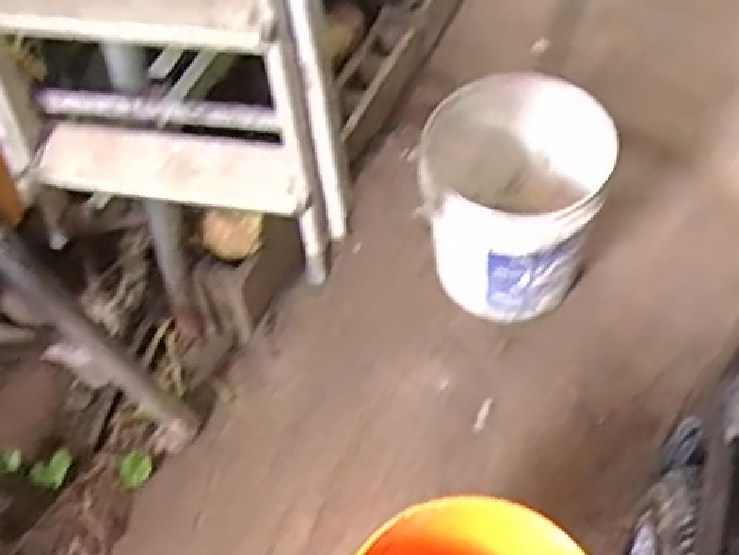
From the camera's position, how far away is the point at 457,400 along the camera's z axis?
144.3 centimetres

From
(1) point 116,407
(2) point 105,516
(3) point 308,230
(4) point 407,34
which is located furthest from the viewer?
(4) point 407,34

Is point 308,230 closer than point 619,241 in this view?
Yes

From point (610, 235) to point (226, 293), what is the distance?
2.248 feet

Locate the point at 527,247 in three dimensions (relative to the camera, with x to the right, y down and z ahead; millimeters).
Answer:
(249, -47, 1352)

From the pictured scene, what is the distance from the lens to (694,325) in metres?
1.44

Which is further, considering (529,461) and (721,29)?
(721,29)

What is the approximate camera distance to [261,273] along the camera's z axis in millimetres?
1469

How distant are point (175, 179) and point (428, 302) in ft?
2.04

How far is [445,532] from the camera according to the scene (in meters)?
0.99

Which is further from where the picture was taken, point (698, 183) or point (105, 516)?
point (698, 183)

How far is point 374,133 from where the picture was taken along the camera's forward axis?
6.104 feet

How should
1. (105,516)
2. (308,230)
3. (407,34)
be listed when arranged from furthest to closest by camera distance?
(407,34)
(105,516)
(308,230)

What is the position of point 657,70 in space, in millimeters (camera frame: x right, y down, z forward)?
(674, -484, 2006)

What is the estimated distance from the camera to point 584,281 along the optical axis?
4.960 ft

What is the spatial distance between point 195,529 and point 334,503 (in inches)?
8.59

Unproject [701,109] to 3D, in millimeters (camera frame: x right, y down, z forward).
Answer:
(750, -381, 1939)

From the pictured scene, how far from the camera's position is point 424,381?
1.47 metres

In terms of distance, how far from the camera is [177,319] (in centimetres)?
157.2

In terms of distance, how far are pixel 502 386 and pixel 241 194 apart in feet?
1.97

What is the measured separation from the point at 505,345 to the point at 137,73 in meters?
0.75

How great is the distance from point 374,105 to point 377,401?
67.5 centimetres

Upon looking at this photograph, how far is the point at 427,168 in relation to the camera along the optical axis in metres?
1.52
